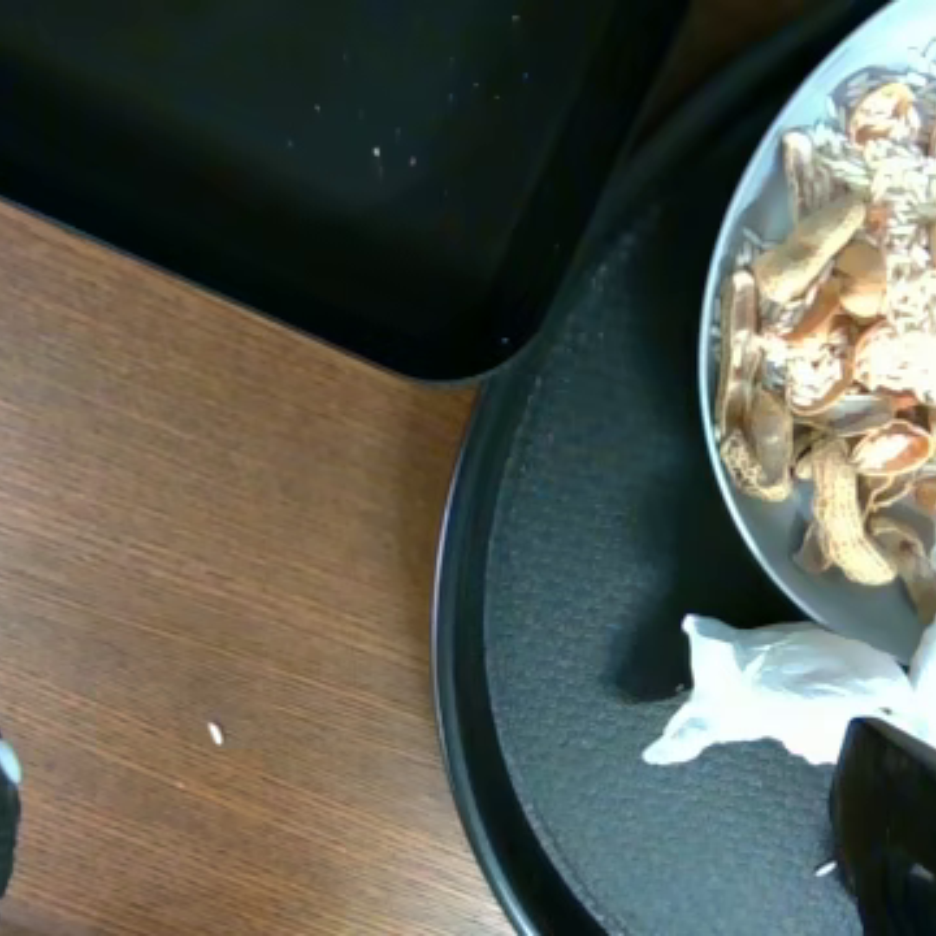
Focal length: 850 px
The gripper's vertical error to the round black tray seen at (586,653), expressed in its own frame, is 8.3 centimeters down.
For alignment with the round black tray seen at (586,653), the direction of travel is right.
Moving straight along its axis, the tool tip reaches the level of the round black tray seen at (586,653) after 12.6 centimeters.
